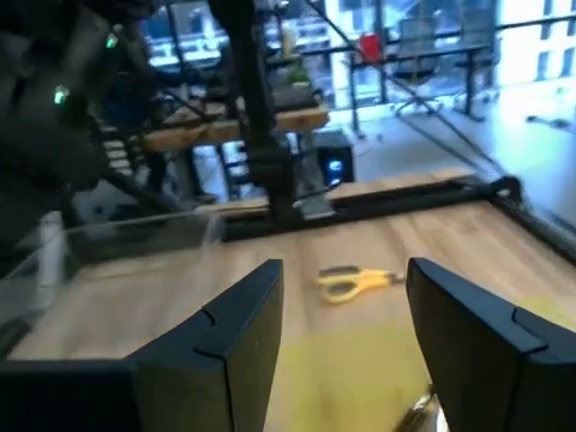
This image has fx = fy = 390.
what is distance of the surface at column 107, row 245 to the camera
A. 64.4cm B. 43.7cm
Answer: A
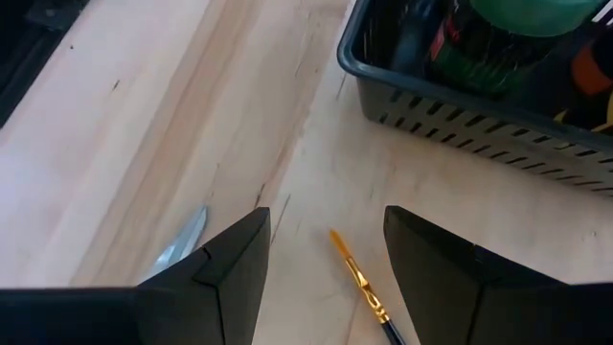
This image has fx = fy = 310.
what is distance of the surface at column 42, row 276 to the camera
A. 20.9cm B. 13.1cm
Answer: B
